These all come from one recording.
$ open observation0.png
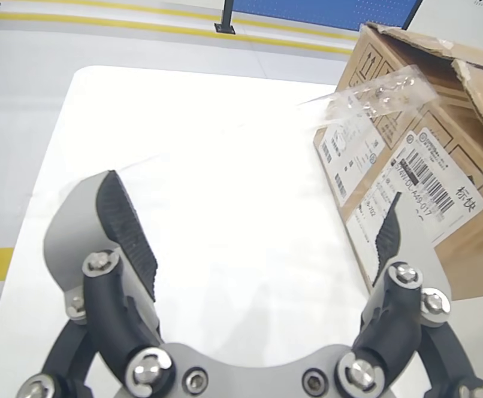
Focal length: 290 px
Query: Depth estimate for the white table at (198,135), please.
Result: 36.9 cm
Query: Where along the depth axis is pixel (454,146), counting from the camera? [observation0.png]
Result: 18.3 cm
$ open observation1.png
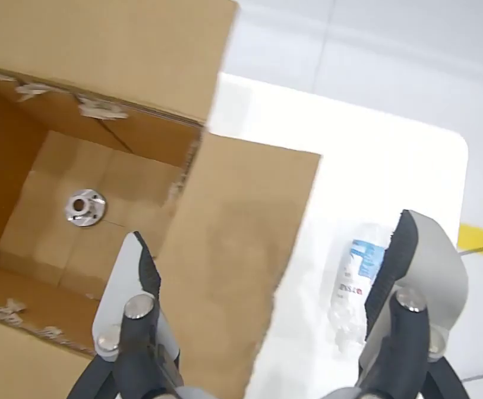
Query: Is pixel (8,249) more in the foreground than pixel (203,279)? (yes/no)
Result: No
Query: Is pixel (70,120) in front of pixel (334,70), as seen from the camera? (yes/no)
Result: Yes
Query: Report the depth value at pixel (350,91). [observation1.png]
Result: 114.2 cm
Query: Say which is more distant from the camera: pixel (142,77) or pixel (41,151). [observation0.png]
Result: Pixel (41,151)
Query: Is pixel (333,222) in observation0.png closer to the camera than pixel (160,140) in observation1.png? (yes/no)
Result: Yes
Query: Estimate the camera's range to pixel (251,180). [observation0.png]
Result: 33.9 cm
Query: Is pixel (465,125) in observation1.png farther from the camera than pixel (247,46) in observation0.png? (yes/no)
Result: No
